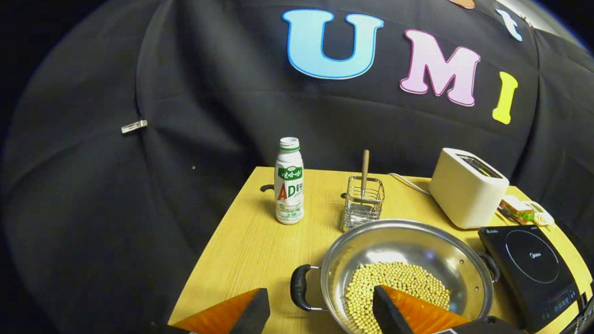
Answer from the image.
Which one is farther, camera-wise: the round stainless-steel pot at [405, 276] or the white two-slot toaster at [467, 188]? Probably the white two-slot toaster.
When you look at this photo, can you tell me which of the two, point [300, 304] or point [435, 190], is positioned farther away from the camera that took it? Probably point [435, 190].
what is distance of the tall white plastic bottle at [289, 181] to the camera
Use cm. Depth: 39.9 cm.
